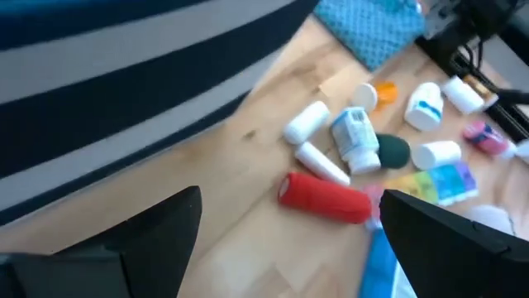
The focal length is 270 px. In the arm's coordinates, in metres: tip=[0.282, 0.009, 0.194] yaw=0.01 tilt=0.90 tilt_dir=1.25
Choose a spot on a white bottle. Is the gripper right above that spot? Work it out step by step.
White bottle: at (351, 127)
Going straight down, the gripper lands at: (204, 253)
Offset right in the picture ≈ 0.166 m
Offset up in the picture ≈ 0.156 m
Picture right, in the arm's axes = (cos(yaw), sin(yaw)) = (cos(0.01), sin(0.01)) = (1.000, 0.010)
Picture up, in the arm's axes = (-sin(yaw), cos(yaw)) = (-0.010, 1.000)
Move = offset right × picture right + offset up × picture up = 0.166 × (1.000, 0.010) + 0.156 × (-0.010, 1.000) = (0.164, 0.158) m
Goal = tip + move = (0.282, 0.009) + (0.164, 0.158) = (0.446, 0.167) m
Length of the move = √(0.164² + 0.158²) = 0.228 m
Lined up (within 0.02 m)? 0.228 ≥ 0.02, so no
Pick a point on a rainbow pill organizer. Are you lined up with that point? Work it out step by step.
Rainbow pill organizer: at (443, 185)
Going straight down, the gripper lands at: (204, 253)
Offset right in the picture ≈ 0.319 m
Offset up in the picture ≈ 0.099 m
Picture right, in the arm's axes = (cos(yaw), sin(yaw)) = (cos(0.01), sin(0.01)) = (1.000, 0.010)
Picture up, in the arm's axes = (-sin(yaw), cos(yaw)) = (-0.010, 1.000)
Move = offset right × picture right + offset up × picture up = 0.319 × (1.000, 0.010) + 0.099 × (-0.010, 1.000) = (0.318, 0.102) m
Goal = tip + move = (0.282, 0.009) + (0.318, 0.102) = (0.600, 0.111) m
Length of the move = √(0.318² + 0.102²) = 0.334 m
Lined up (within 0.02 m)? 0.334 ≥ 0.02, so no
